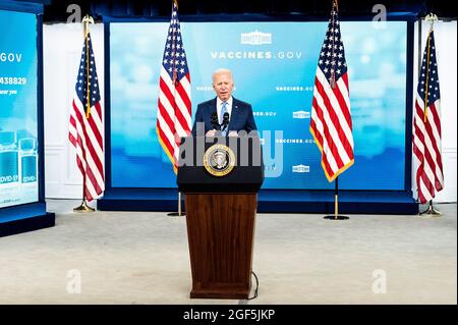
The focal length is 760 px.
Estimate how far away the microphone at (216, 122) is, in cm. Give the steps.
Edge pixels: (213, 112), (218, 130)
Physical size across the line of sight ≈ 12.8 cm
Size in pixels = sqrt((218 - 213)^2 + (130 - 112)^2) = 19 px
Depth = focal length * physical size / size in pixels = 760 * 12.8 / 19 = 512.0 cm
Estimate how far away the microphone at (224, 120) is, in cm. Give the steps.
Edge pixels: (227, 112), (222, 131)
Physical size across the line of sight ≈ 13.4 cm
Size in pixels = sqrt((227 - 222)^2 + (131 - 112)^2) = 20 px
Depth = focal length * physical size / size in pixels = 760 * 13.4 / 20 = 509.2 cm
